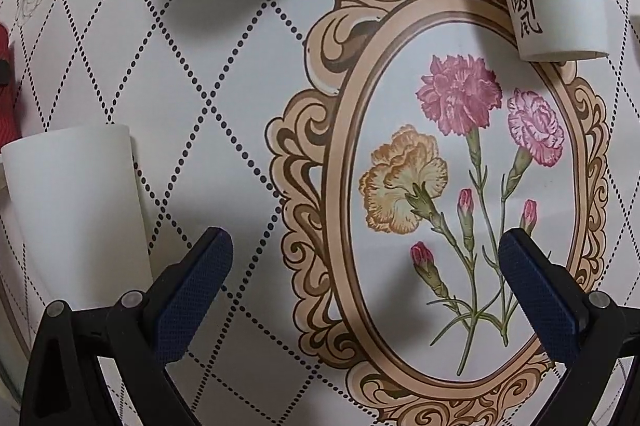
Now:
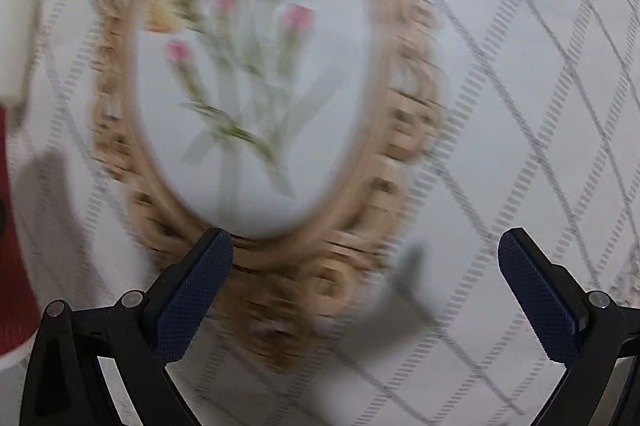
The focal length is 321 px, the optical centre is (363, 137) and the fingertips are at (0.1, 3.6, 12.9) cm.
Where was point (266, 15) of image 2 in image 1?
[499, 210]
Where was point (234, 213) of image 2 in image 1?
[465, 368]
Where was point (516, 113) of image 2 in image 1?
[636, 249]
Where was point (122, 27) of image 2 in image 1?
[321, 218]
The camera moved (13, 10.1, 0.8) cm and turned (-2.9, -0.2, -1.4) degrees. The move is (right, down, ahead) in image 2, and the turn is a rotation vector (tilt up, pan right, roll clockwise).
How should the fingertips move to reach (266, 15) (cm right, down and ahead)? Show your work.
Same point in image 1: (499, 210)
Lens distortion: too large to triangulate
Estimated depth ~ 15.7 cm
Right of the camera ~ -5.2 cm
Down from the camera ~ -6.5 cm
From the fingertips = (right, down, depth) - fingertips = (-5.2, -6.5, 15.7) - (0.1, 3.6, 12.9) = (-5.3, -10.1, 2.8) cm
Is that point where the fingertips would close? no
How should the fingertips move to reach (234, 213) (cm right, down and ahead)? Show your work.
Same point in image 1: (465, 368)
Lens distortion: too large to triangulate
Estimated depth ~ 15.7 cm
Right of the camera ~ -6.9 cm
Down from the camera ~ 4.0 cm
From the fingertips = (right, down, depth) - fingertips = (-6.9, 4.0, 15.7) - (0.1, 3.6, 12.9) = (-7.0, 0.4, 2.8) cm
Is that point where the fingertips would close? no
